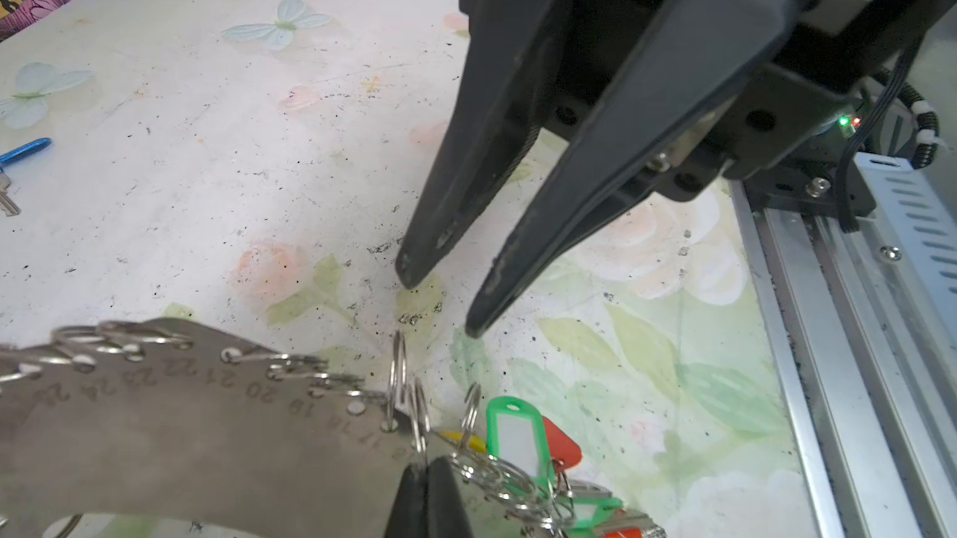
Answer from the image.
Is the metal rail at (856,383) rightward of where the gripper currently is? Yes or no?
Yes.
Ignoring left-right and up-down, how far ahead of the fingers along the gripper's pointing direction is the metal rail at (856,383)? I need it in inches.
3.8 inches.
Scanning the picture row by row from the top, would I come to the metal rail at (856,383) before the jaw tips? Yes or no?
Yes.
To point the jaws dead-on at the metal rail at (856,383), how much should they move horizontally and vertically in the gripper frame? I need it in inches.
8.5 inches to the right, then 2.6 inches down.
